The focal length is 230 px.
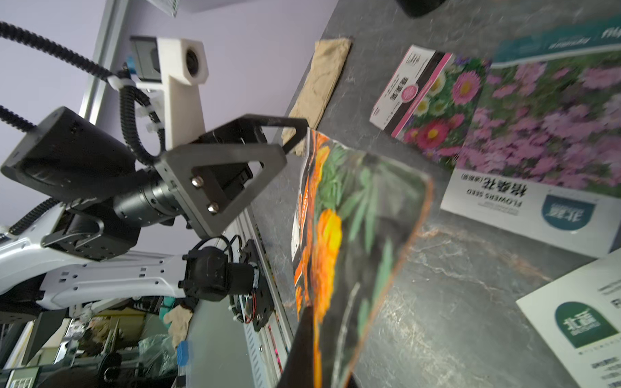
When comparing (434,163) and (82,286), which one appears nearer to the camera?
(434,163)

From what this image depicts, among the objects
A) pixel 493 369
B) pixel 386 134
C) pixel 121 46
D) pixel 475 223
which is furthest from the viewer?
pixel 121 46

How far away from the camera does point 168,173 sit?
156mm

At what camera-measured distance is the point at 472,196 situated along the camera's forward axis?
0.742ft

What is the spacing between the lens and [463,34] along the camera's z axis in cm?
27.3

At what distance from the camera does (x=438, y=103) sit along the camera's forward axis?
11.02 inches

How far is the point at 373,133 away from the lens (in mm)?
352

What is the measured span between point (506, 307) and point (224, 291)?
1.438ft

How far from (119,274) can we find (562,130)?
59.0cm

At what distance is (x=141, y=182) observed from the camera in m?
0.207

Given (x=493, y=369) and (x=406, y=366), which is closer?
(x=493, y=369)

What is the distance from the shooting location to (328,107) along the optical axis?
0.468 m

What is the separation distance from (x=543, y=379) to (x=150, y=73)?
0.351 metres

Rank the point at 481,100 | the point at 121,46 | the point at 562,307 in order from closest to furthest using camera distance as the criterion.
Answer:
the point at 562,307, the point at 481,100, the point at 121,46

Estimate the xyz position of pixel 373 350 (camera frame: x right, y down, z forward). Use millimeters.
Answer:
(73, 169, 268)

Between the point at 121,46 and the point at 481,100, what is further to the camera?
the point at 121,46

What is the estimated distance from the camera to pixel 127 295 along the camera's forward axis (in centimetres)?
39.6

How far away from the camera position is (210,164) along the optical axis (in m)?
0.175

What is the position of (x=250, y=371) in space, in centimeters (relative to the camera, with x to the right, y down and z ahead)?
(-11.8, 32.5, 45.9)

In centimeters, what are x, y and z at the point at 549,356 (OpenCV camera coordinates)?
(17.2, 10.9, 16.5)

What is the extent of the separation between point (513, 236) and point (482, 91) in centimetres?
14.4

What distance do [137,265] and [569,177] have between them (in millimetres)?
568

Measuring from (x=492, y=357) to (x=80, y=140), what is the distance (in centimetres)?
38.1
